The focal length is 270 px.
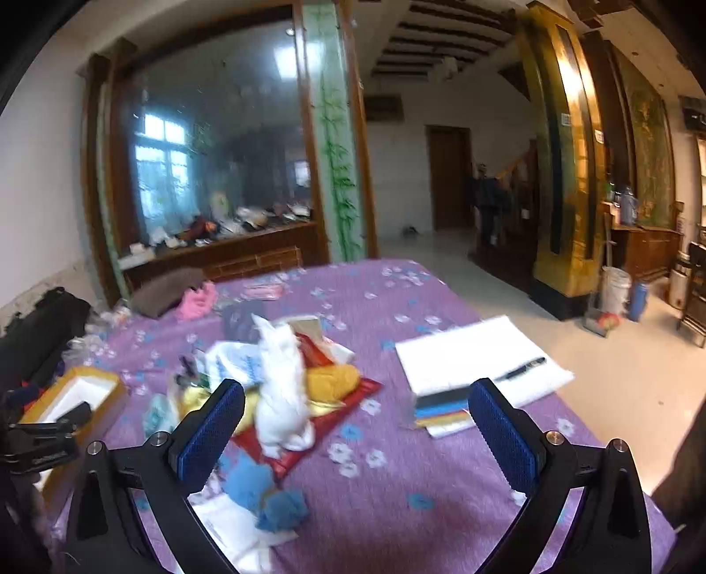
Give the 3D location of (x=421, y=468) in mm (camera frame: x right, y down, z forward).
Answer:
(57, 143, 191)

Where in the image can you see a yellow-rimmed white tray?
[74, 392]

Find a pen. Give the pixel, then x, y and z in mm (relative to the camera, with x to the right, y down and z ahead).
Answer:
[527,368], at (209, 86, 274)

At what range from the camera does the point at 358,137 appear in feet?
4.091

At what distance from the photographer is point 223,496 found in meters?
0.163

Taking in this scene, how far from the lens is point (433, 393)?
0.275 m

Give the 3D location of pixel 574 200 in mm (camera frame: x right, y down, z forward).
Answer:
(1583, -688, 1396)

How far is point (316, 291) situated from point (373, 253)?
95.4cm

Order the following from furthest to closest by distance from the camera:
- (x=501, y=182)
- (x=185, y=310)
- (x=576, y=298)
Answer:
(x=501, y=182)
(x=576, y=298)
(x=185, y=310)

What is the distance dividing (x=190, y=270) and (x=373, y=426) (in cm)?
66.3

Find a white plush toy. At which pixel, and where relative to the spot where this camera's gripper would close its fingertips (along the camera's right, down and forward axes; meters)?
(282, 389), offset (-0.059, 0.039, 0.081)

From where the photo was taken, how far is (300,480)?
0.187 m

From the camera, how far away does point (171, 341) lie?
0.406 m

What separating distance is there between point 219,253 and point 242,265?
130 millimetres

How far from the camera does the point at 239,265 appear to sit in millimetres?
1222

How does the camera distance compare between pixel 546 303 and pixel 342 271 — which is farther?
pixel 546 303

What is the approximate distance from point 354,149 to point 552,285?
175.4 cm

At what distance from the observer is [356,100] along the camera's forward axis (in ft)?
3.836

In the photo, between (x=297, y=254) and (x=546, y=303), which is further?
(x=546, y=303)

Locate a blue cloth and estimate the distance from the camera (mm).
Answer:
[264, 490], 171 mm

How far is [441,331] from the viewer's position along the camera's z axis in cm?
39.1
